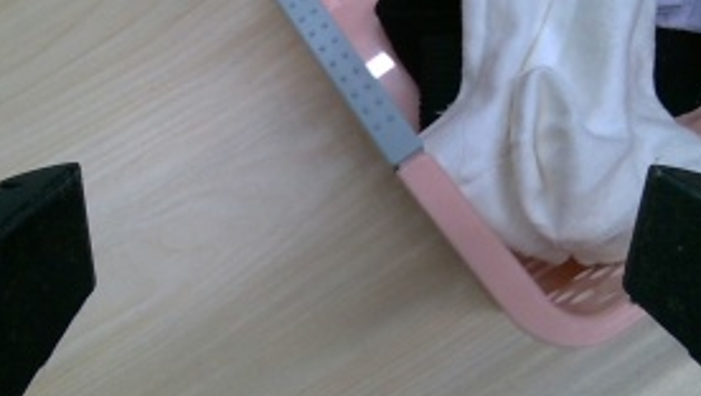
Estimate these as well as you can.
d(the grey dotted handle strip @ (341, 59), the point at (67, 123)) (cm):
16
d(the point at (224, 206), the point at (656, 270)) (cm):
18
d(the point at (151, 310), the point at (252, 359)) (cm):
5
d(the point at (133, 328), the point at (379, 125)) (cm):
15
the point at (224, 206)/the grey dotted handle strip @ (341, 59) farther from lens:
point at (224, 206)
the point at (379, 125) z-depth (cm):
16
